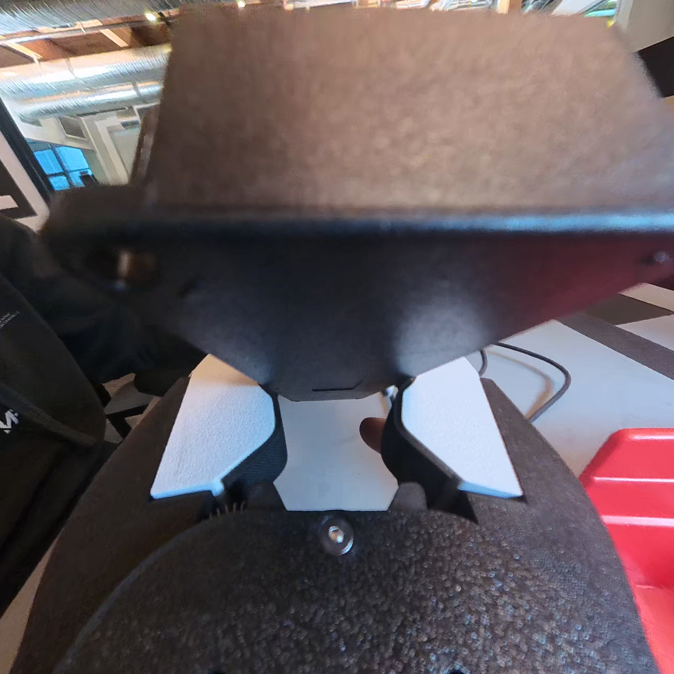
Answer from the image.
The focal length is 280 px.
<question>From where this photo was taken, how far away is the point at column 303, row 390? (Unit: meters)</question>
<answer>0.100 m</answer>
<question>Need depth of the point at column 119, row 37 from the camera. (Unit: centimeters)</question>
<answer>363.0 cm</answer>
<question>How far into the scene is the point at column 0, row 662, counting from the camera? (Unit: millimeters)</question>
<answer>161 mm</answer>
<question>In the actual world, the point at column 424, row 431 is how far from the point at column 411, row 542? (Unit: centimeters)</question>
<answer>2.8 cm</answer>
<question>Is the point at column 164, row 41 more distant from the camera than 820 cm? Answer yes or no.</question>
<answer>no</answer>
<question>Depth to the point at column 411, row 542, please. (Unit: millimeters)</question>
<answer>49 mm</answer>
